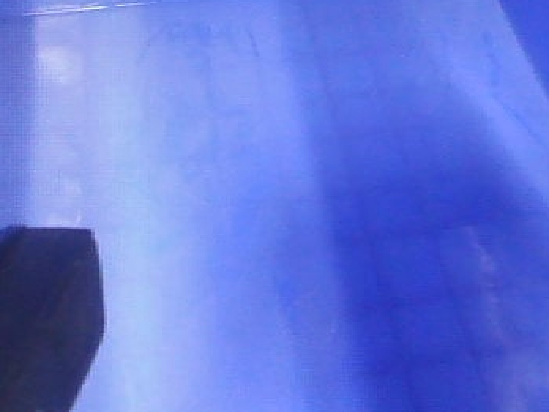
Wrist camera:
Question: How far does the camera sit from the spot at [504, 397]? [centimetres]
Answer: 32

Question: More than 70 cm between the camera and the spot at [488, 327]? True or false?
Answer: false

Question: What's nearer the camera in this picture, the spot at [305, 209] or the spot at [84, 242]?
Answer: spot at [84, 242]

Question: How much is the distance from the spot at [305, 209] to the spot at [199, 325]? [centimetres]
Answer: 7

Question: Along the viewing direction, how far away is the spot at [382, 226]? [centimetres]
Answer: 36

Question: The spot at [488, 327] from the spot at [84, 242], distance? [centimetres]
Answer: 25

